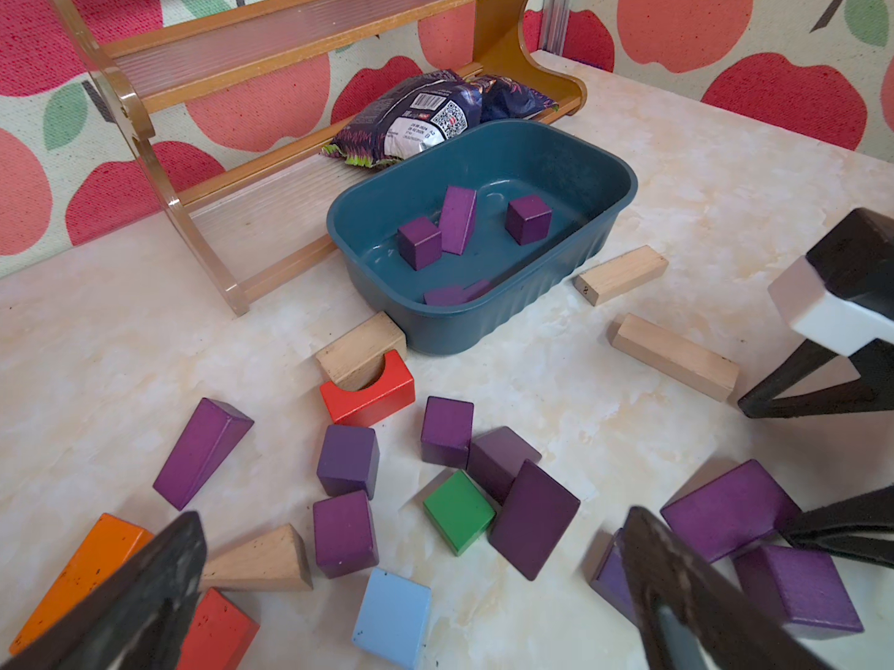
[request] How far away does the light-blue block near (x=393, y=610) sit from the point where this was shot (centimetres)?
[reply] Depth: 19.0 cm.
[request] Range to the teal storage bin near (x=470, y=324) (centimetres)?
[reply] Roughly 27.5 cm.
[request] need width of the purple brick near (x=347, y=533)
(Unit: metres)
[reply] It's about 0.031 m across.
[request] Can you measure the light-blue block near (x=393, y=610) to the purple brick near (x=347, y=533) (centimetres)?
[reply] roughly 4.0 cm
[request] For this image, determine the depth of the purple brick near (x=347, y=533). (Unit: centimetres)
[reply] Roughly 21.3 cm from the viewpoint.
